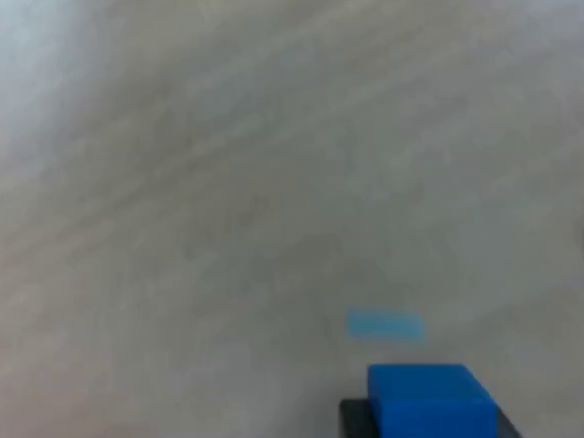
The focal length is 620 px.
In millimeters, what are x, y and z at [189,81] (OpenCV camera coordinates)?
(-29, -39, 175)

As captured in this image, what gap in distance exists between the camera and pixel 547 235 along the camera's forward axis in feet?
0.599

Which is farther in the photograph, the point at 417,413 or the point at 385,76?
the point at 385,76

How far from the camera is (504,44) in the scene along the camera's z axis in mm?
174

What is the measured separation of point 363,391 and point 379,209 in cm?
5.6

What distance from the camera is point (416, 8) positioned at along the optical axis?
172mm

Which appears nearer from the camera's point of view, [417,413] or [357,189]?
[417,413]

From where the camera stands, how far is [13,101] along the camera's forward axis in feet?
0.574

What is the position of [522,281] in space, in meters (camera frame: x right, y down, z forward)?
(0.069, 0.019, 0.185)

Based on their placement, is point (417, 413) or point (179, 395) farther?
point (179, 395)

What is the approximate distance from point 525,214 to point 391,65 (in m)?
0.059

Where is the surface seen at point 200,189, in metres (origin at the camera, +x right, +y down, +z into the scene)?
(-0.027, -0.009, 0.179)

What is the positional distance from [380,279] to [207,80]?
76 mm

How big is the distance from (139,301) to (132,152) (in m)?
0.044

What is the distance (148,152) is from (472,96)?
0.094 meters

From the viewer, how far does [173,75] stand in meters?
0.174

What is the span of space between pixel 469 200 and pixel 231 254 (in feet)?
0.234

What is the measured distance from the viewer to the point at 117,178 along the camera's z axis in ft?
0.586

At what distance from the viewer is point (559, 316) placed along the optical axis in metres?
0.186

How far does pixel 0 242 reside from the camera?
0.181 meters

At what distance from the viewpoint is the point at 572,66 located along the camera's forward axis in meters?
0.175
